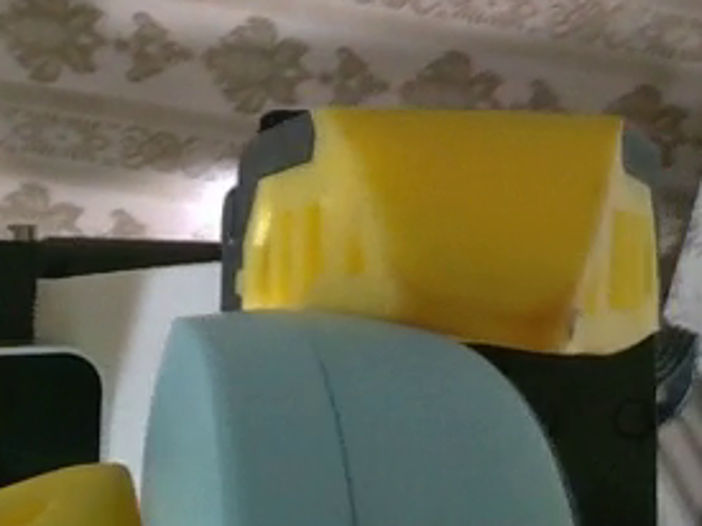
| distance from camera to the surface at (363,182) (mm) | 99 |
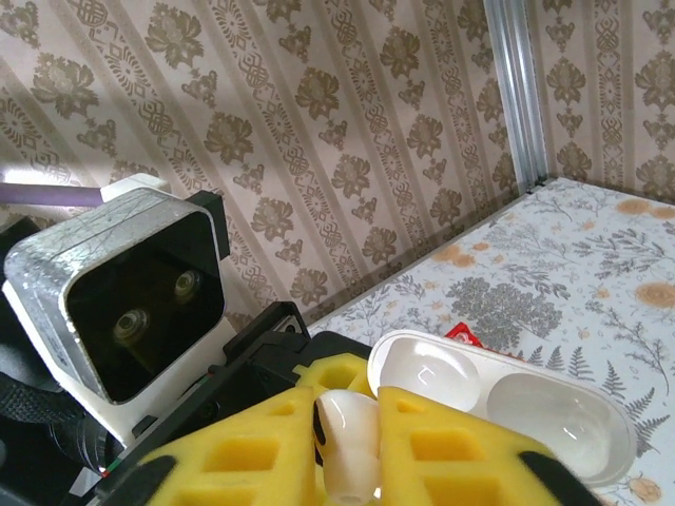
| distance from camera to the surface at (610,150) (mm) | 619 |
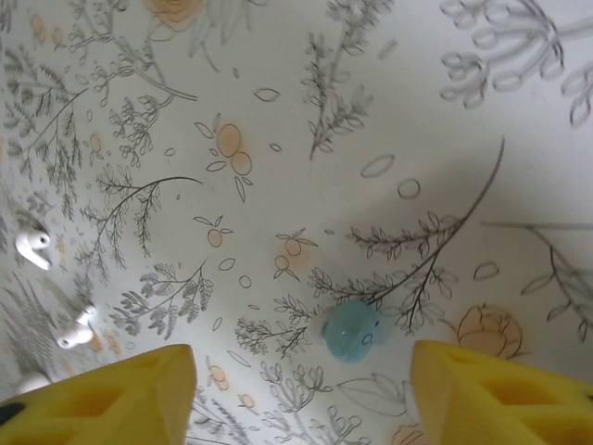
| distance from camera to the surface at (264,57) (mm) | 118 |
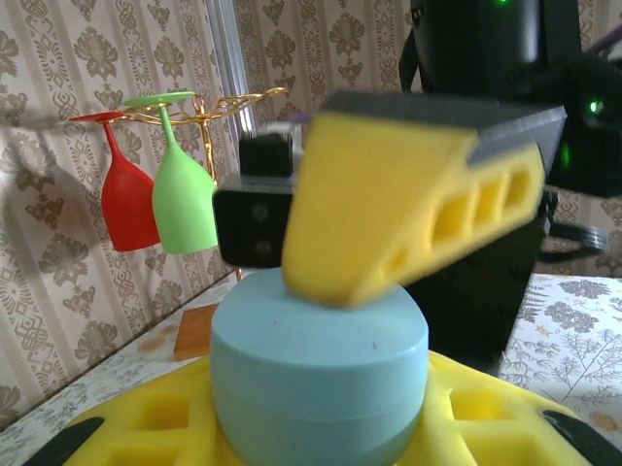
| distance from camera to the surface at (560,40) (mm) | 174 |
